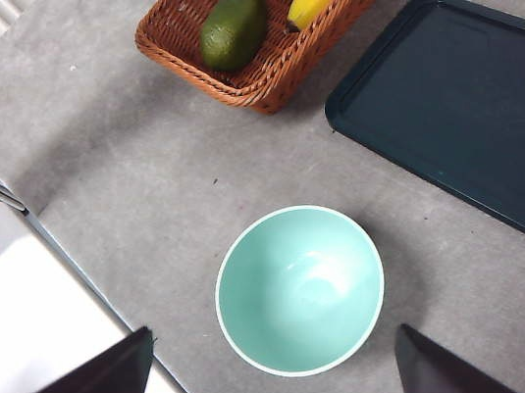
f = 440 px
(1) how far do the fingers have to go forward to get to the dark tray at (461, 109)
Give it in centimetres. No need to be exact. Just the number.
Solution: 27
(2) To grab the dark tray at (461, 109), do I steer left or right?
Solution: right
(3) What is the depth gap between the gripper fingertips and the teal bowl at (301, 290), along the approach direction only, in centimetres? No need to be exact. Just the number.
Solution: 21
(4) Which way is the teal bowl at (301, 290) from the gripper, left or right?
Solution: right
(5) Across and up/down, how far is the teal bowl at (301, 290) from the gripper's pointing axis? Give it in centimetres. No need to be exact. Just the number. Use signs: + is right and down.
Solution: [2, 10]
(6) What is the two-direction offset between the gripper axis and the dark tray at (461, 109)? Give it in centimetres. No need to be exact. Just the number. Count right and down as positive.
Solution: [15, -4]
